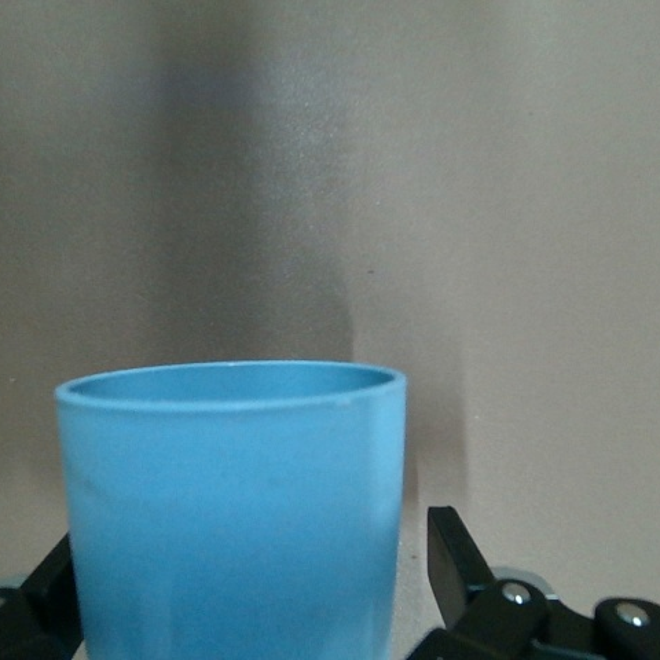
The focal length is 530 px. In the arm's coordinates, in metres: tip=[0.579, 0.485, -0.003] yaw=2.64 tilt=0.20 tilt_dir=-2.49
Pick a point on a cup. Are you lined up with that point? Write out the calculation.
Cup: at (230, 510)
Spot straight below the gripper: (272, 525)
Offset right in the picture ≈ -0.009 m
Offset up in the picture ≈ 0.022 m
Picture right, in the arm's axes = (cos(yaw), sin(yaw)) = (cos(2.64), sin(2.64)) = (-0.877, 0.481)
Picture up, in the arm's axes = (-sin(yaw), cos(yaw)) = (-0.481, -0.877)
Move = offset right * picture right + offset up * picture up = -0.009 * (-0.877, 0.481) + 0.022 * (-0.481, -0.877) = (-0.003, -0.024) m
Target = tip + move = (0.579, 0.485) + (-0.003, -0.024) = (0.576, 0.461) m
Length of the move = sqrt((-0.003)^2 + (-0.024)^2) = 0.024 m
Lined up (within 0.02 m)? 0.024 >= 0.02, so no
